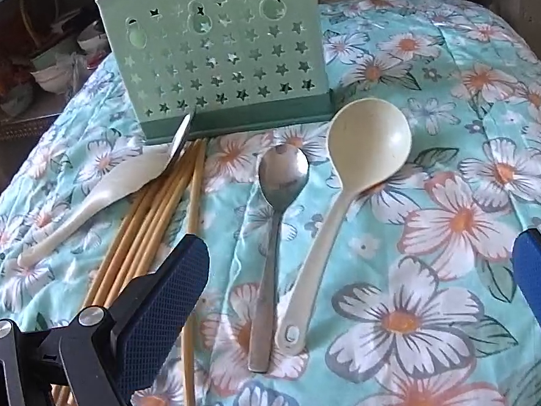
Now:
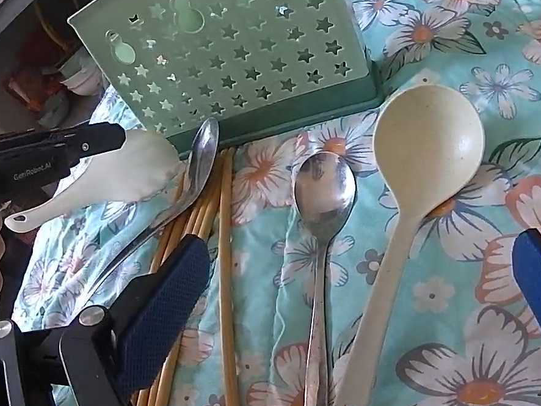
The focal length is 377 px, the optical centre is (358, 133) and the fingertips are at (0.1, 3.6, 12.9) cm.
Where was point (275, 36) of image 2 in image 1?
[263, 49]
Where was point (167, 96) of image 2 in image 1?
[162, 84]
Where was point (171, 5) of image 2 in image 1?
[188, 8]
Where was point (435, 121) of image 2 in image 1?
[377, 125]
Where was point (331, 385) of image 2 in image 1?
[275, 316]
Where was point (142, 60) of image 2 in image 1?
[151, 48]
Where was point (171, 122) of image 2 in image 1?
[159, 107]
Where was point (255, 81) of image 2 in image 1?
[238, 83]
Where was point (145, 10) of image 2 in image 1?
[166, 7]
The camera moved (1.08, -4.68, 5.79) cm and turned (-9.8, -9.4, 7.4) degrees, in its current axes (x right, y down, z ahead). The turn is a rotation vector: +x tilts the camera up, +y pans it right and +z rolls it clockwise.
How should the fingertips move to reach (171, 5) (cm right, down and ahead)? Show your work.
Same point in image 1: (188, 8)
Lens distortion: large, but it mostly cancels out here
With the camera's turn undone = (188, 8) rotated by (9.8, 9.4, -7.4) degrees = (231, -38)
Parallax in x = 231 - 171 = 60 px
Pixels from centre = 231 - 358 = -127 px
Depth = (focal length × move right - pixels from centre × move ahead) / parallax = (377 × 1.08 - (-127) × 5.79) / 60 = (407.16 - (-735.33)) / 60 = 1142.49 / 60 = 19.0 cm
Right of the camera ≈ -10.8 cm
Down from the camera ≈ -7.4 cm
Offset = (right, down, depth) - fingertips = (-10.8, -7.4, 19.0) - (0.1, 3.6, 12.9) = (-10.9, -11.0, 6.1) cm
Would the fingertips close on that exact spot? no
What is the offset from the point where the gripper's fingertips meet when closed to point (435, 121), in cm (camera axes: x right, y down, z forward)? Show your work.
Same point in image 1: (377, 125)
Lens distortion: small
With the camera's turn undone = (377, 125) rotated by (9.8, 9.4, -7.4) degrees = (436, 52)
Parallax in y = 52 - 121 = -69 px
Pixels from centre = 52 - 133 = -81 px
Depth = (focal length × move down - pixels from centre × move ahead) / parallax = (377 × (-4.68) - (-81) × 5.79) / (-69) = (-1764.36 - (-468.99)) / (-69) = -1295.37 / (-69) = 18.8 cm
Right of the camera = (x - centre x) × depth / focal length = (435 - 358) × 18.8 / 377 = 3.8 cm
Down from the camera = (y - centre y) × depth / focal length = (121 - 133) × 18.8 / 377 = -0.6 cm
Offset = (right, down, depth) - fingertips = (3.8, -0.6, 18.8) - (0.1, 3.6, 12.9) = (3.7, -4.2, 5.9) cm
Would the fingertips close on that exact spot? no
